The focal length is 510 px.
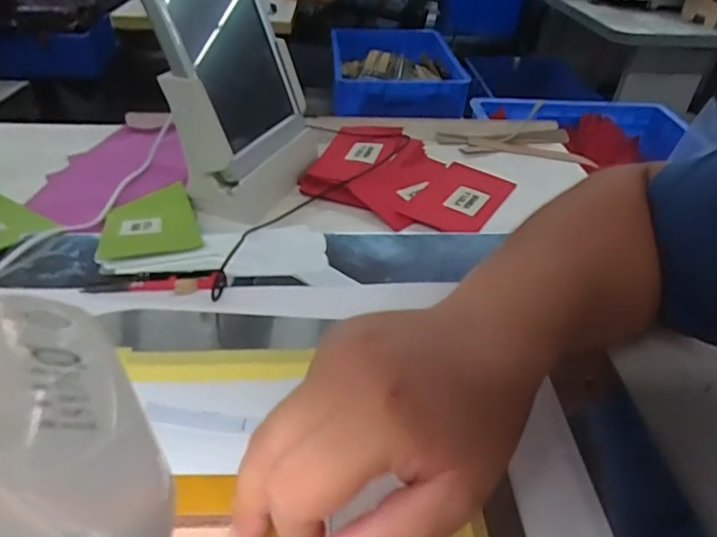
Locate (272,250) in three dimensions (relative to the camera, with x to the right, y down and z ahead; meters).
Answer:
(-0.072, -0.015, 0.425)

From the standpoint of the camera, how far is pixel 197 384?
32.0cm

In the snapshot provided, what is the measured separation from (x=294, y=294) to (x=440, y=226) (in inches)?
7.31

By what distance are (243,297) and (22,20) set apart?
263.3 cm

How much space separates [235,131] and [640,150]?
736 millimetres

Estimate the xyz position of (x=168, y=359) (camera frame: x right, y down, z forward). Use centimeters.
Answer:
(-12.5, 6.0, 33.6)

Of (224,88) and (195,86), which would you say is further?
(224,88)

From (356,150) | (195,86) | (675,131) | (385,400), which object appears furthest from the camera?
(675,131)

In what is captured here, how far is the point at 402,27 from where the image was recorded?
1.75 m

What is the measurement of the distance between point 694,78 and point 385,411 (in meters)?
2.24

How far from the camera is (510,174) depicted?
24.48 inches

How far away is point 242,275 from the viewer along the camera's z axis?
1.335 ft

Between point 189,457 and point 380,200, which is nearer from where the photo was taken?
point 189,457

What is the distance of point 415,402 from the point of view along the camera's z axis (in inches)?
7.02

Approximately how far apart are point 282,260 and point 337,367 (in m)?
0.23

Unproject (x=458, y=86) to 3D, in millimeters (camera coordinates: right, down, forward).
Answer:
(274, -495, 1388)

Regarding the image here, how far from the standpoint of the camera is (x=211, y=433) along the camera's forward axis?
29.4cm

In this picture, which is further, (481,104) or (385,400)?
(481,104)

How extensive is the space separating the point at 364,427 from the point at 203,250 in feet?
0.93

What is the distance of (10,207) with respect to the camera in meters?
0.50

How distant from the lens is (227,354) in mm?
340

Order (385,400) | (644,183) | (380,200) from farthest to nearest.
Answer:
1. (380,200)
2. (644,183)
3. (385,400)

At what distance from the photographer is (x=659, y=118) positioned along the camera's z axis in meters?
0.92
